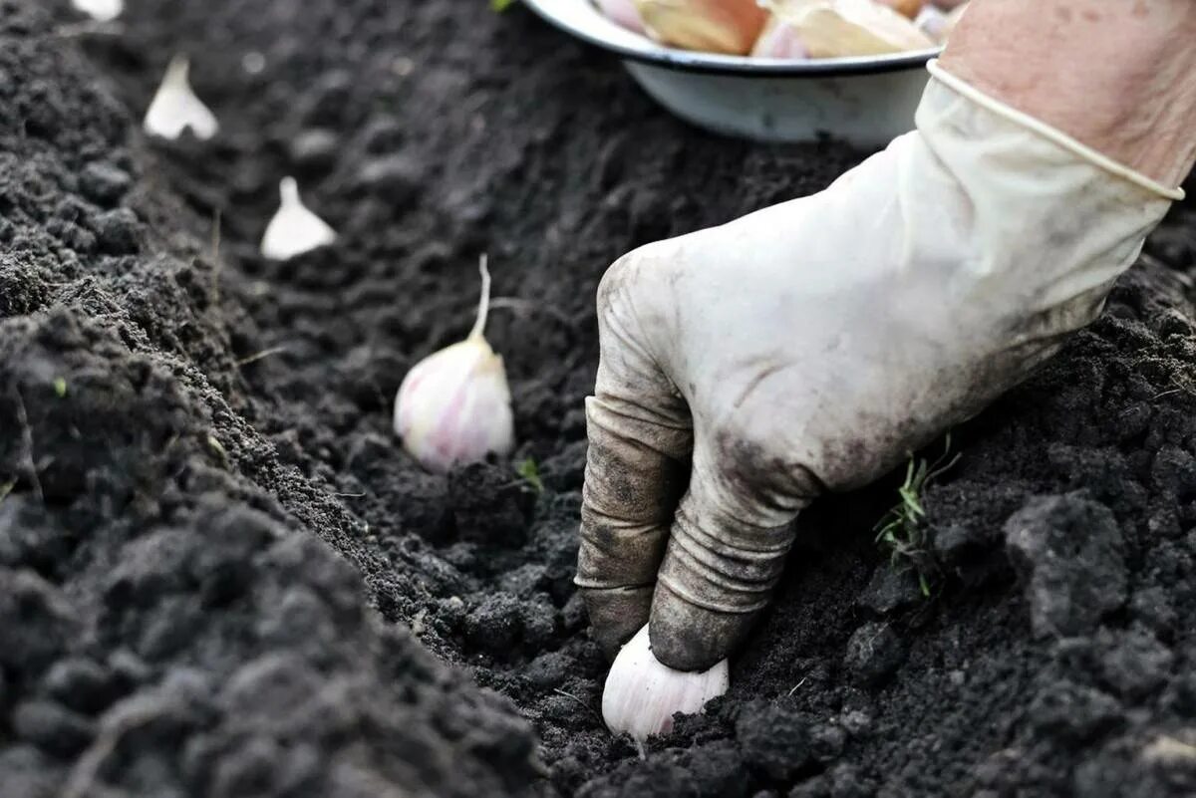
- Which object, the surface at (962, 657) or the white garlic clove at (456, 401), has more distance to the camera?
- the white garlic clove at (456, 401)
- Which object, the white rubber glove at (830, 352) or the surface at (115, 254), has more distance to the camera?
- the surface at (115, 254)
- depth from camera for the small green sprout at (913, 515)
- around 45.8 centimeters
- The surface at (944, 528) is less than 100 centimeters from camera, true? (yes/no)
- yes
- Let me know the depth of the surface at (762, 418).
- around 44.6 centimeters
- Checking: how far is the surface at (962, 657) from the white garlic clove at (456, 401)?
- around 19.1 centimeters
- How much distance lies between the surface at (115, 254) and the white rubber glove at (830, 352), point to point?
- around 23.6 centimeters
